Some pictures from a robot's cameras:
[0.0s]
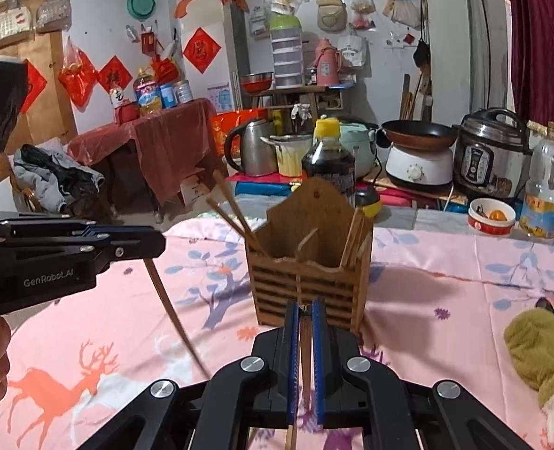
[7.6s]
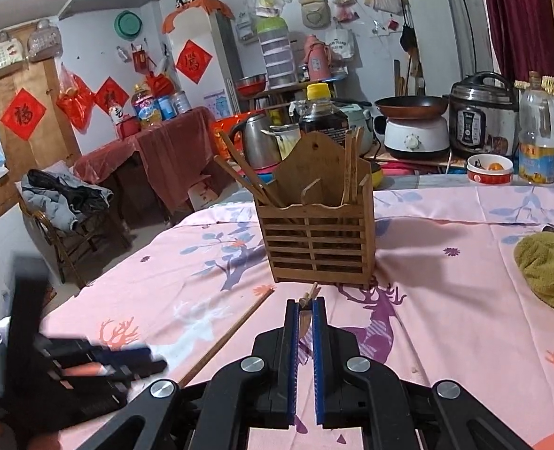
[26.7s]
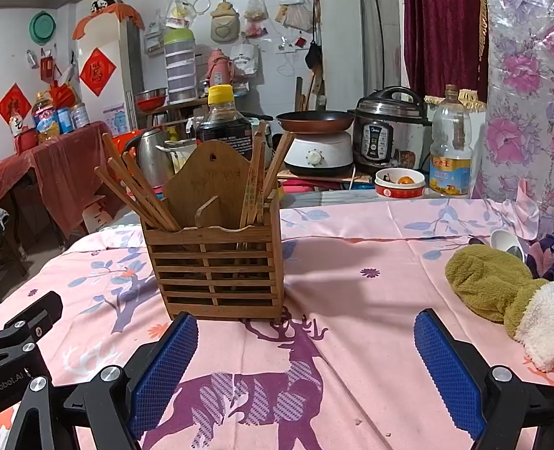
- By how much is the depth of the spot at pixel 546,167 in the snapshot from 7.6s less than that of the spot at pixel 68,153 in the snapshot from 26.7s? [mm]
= 1031
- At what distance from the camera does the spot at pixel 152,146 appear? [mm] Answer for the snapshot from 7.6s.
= 1712
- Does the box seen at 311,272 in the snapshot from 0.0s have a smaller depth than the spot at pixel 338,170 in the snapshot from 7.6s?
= yes
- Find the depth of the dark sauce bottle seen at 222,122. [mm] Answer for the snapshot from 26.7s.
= 339
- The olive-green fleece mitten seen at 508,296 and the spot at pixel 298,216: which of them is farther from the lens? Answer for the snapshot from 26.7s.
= spot at pixel 298,216
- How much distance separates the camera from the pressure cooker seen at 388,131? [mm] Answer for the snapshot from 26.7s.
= 792
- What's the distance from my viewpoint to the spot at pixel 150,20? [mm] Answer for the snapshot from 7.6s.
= 2427
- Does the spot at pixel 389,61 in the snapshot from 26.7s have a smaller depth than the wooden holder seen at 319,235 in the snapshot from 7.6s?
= no
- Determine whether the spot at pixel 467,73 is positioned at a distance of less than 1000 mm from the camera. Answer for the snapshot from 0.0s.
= no
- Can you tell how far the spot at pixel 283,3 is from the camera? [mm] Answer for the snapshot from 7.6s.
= 2010
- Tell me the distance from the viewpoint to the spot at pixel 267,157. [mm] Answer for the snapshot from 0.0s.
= 1113
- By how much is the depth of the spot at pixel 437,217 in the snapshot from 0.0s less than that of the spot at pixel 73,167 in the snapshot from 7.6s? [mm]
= 1332
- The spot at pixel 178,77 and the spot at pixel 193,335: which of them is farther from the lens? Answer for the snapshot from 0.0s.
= spot at pixel 178,77
